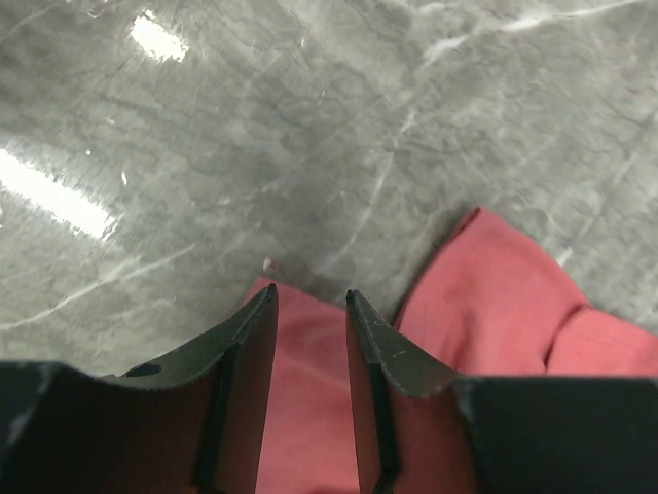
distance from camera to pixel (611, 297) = 25.5 centimetres
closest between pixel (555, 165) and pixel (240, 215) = pixel (240, 215)
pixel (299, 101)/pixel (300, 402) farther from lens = pixel (300, 402)
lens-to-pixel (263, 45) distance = 15.0 centimetres
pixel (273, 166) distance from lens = 16.7 centimetres
